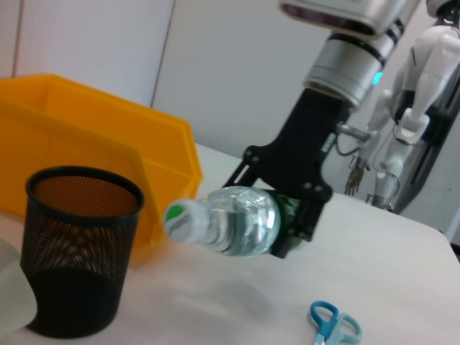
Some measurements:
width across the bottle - 0.055m
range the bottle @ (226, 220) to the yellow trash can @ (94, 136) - 0.146m
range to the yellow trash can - 0.392m
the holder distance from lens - 0.304m
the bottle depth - 0.342m
